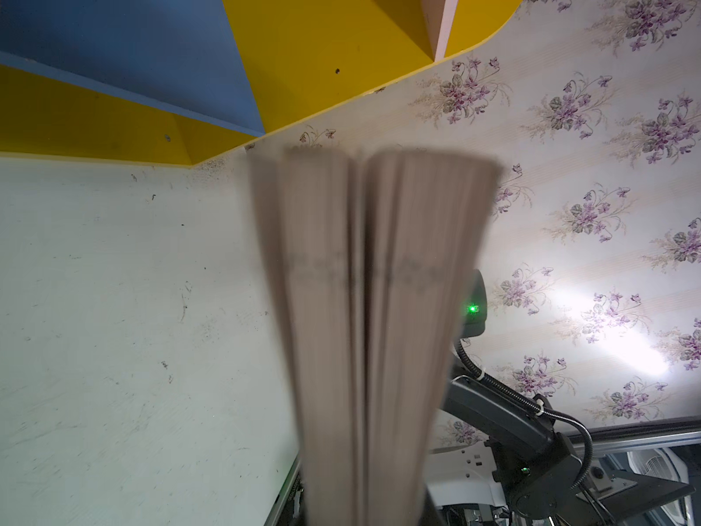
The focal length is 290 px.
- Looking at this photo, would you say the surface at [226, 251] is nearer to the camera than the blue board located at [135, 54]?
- no
